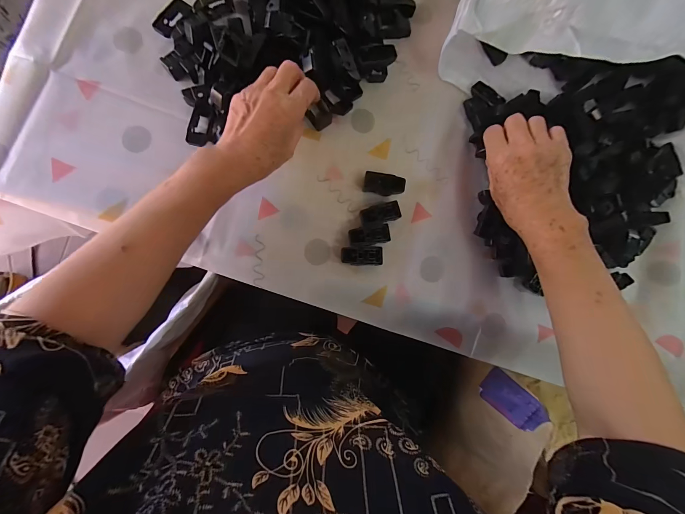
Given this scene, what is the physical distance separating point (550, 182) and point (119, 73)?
1.640 feet

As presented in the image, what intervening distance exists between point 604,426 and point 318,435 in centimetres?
24.4

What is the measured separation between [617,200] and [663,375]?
0.22m

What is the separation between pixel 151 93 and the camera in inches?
13.97

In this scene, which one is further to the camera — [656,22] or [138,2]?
[138,2]

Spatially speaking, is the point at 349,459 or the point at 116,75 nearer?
the point at 349,459

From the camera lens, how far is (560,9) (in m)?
0.32

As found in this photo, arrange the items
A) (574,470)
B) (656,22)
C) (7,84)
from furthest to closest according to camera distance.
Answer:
(7,84) > (656,22) > (574,470)

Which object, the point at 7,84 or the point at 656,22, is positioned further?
the point at 7,84

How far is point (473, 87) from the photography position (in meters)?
0.40

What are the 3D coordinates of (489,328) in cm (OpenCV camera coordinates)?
(18.9, 9.1, 38.2)

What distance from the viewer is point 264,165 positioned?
308 millimetres

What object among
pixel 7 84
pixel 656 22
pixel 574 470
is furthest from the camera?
pixel 7 84

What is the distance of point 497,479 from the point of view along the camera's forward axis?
1.151ft

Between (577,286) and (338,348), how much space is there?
0.28m

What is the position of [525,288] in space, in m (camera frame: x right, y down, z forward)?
(0.237, 0.041, 0.385)

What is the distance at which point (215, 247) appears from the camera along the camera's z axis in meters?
0.35

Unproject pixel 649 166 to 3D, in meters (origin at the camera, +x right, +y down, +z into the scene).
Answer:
(0.400, -0.118, 0.388)

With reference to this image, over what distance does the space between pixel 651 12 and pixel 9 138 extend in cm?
68.9

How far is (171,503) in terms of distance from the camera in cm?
18.5

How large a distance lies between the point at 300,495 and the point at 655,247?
515 mm

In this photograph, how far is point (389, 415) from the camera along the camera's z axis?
391 mm

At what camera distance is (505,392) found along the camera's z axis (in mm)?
416
